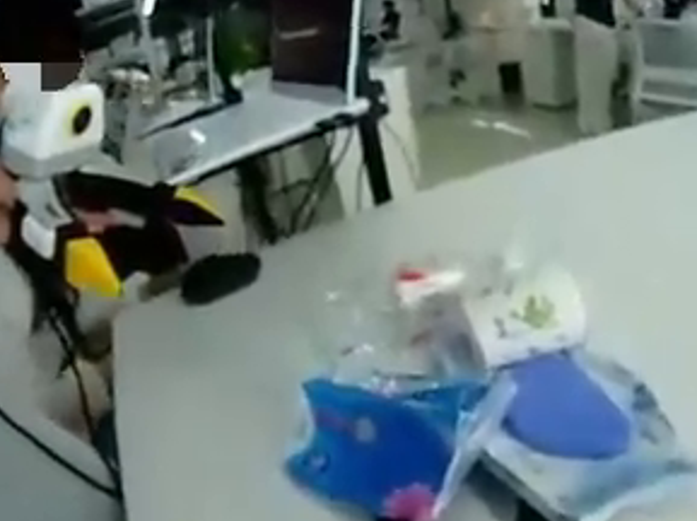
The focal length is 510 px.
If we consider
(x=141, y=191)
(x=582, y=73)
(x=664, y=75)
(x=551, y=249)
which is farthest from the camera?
(x=582, y=73)

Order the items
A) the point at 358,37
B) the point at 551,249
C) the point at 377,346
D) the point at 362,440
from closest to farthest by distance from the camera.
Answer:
the point at 362,440 < the point at 377,346 < the point at 551,249 < the point at 358,37

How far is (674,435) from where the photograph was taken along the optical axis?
0.250m

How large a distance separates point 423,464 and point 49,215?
301 mm

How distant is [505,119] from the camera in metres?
3.918

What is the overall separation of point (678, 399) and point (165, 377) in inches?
17.27

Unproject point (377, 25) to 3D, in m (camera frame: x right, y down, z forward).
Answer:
(0.229, -2.527, 5.076)

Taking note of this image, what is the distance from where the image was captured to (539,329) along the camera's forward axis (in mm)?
320

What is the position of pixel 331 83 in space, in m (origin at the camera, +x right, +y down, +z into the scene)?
(-0.027, -0.232, 0.643)

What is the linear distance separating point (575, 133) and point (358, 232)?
10.521ft

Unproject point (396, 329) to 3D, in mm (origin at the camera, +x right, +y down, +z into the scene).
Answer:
(39, 55, 407)

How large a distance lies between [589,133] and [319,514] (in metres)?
3.645

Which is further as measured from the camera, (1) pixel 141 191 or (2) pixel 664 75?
(2) pixel 664 75

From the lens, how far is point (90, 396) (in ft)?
1.607

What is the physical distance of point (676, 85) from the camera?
225.0 cm

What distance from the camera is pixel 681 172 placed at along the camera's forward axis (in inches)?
24.82

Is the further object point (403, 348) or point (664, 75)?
point (664, 75)

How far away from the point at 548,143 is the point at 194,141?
2993mm

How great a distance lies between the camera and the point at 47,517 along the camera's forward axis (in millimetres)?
267

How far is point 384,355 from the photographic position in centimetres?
41.2

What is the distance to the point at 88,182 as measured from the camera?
364 millimetres

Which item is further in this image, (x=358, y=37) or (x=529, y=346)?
(x=358, y=37)

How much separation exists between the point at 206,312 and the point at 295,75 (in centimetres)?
40.9
